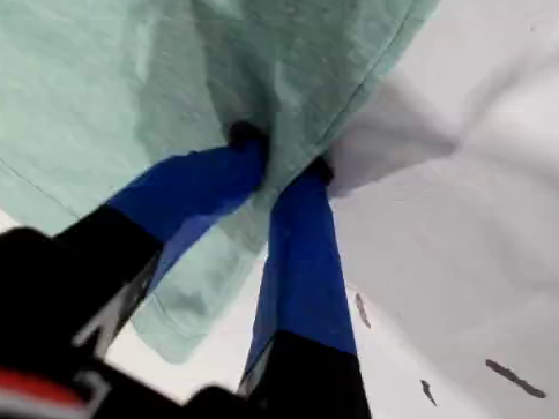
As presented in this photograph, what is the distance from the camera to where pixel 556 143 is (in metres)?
0.121

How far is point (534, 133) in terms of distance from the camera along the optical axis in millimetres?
122

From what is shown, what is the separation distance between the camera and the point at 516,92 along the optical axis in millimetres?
119

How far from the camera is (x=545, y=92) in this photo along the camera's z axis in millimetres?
117
